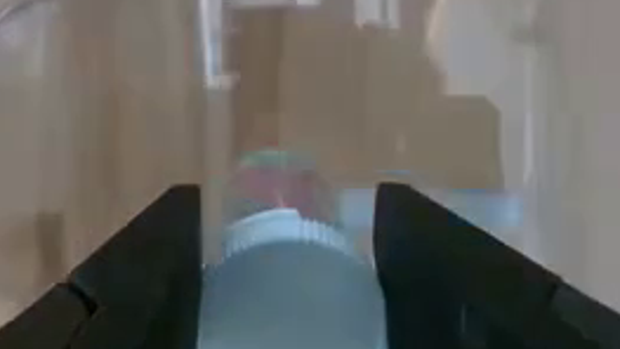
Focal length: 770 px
Q1. How far is pixel (x=41, y=1) to the white-capped bottle at (x=288, y=321)?
A1. 0.123m

Q2. Given pixel (x=31, y=189) and pixel (x=397, y=258), return the one farther from the camera.
A2. pixel (x=31, y=189)

Q3. Depth to the white-capped bottle at (x=288, y=321), please.
A3. 0.097m

